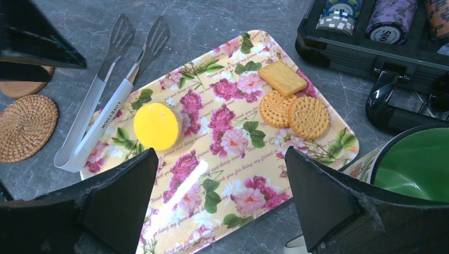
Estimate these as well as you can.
After giving the photo a quarter turn to the left, is the gripper above or below the green-lined mug? below
Would rotating the camera to the left push the green-lined mug further from the centre of view? yes
